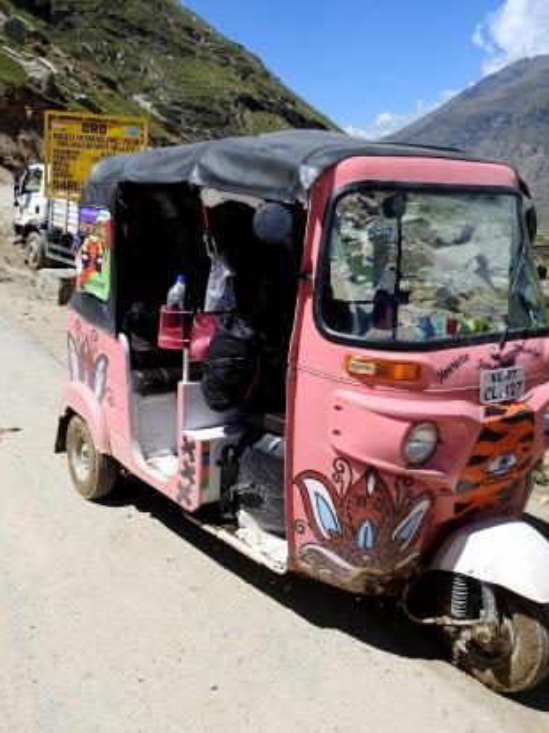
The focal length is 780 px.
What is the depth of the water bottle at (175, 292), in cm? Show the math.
Endpoints: (179, 274), (176, 310)
Actual size ≈ 24.7 cm
Size in pixels = √((179 − 176)² + (310 − 274)²) = 36 px
Distance = focal length × actual size ÷ size in pixels = 780 × 24.7 ÷ 36 = 535.2 cm
